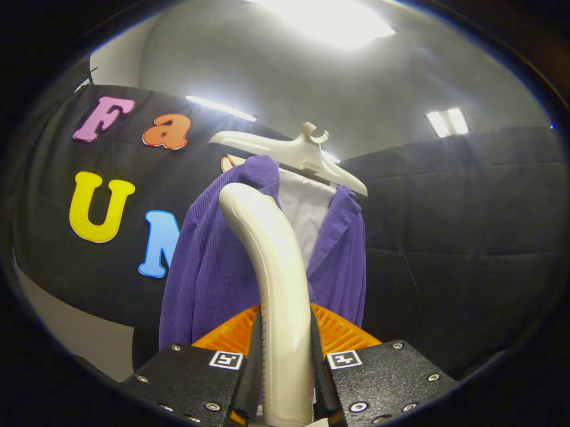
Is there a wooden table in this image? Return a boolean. false
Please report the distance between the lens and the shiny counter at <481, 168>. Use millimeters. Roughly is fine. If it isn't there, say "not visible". not visible
Find a purple corduroy jacket and give the pixel. If it isn't there, say "not visible". <209, 272>
Camera-wise, pixel <137, 284> or pixel <427, 200>, which is closer? pixel <137, 284>
How much distance separates the camera from pixel <291, 193>? Use millimeters. Roughly is fine. 328
